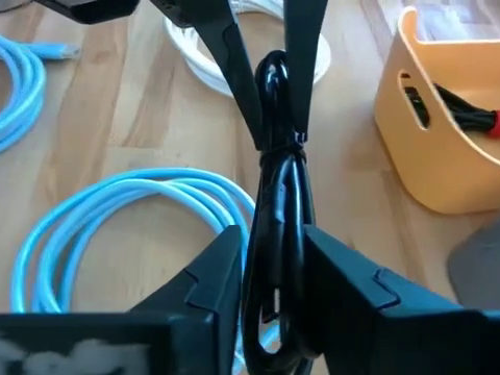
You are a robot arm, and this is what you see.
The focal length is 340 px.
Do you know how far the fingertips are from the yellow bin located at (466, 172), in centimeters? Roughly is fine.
approximately 15 cm

